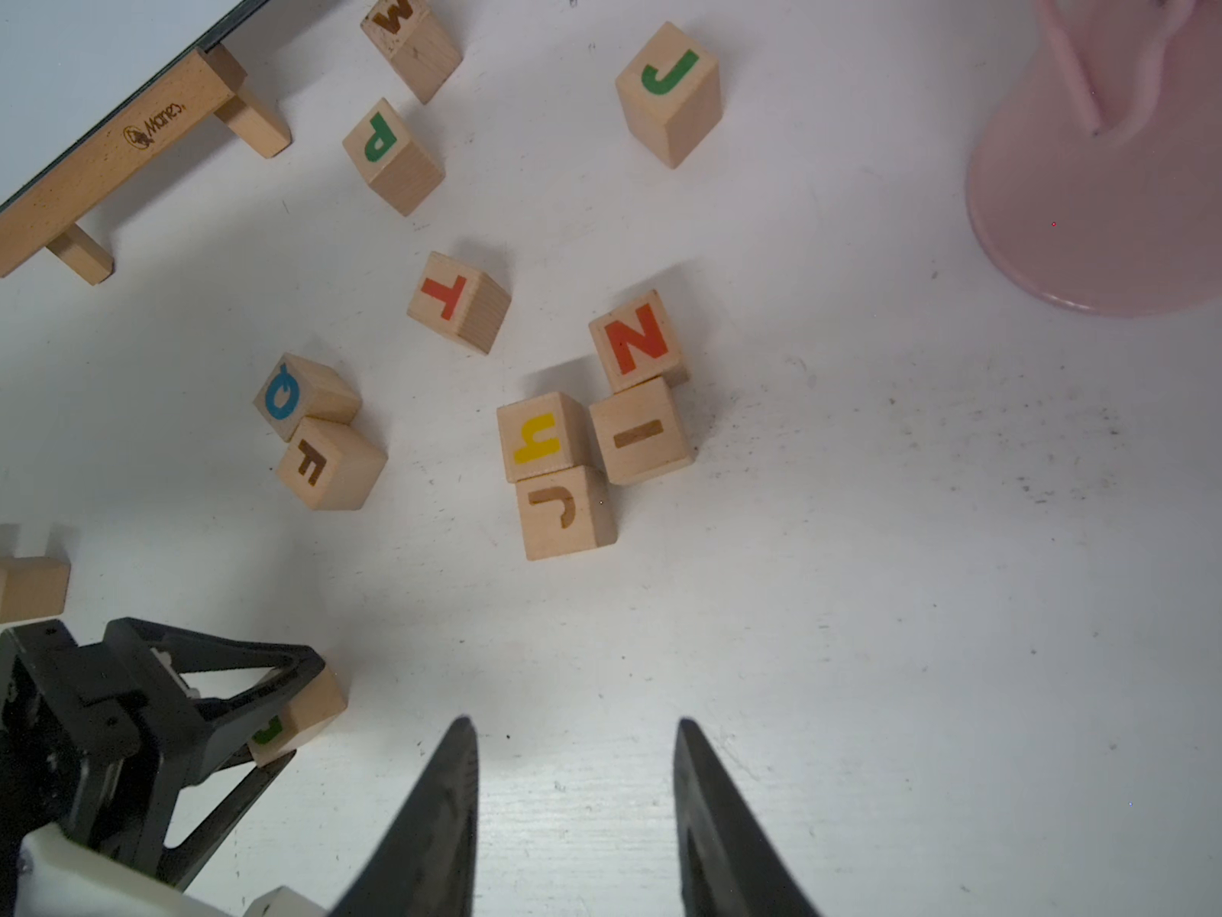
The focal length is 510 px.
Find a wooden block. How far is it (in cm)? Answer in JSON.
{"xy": [670, 97], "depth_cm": 19.8}
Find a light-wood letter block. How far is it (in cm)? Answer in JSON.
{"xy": [640, 425], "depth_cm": 18.9}
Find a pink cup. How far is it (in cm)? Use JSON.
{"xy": [1108, 215], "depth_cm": 16.8}
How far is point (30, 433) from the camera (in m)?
0.353
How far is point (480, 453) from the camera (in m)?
0.242
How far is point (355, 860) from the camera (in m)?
0.243
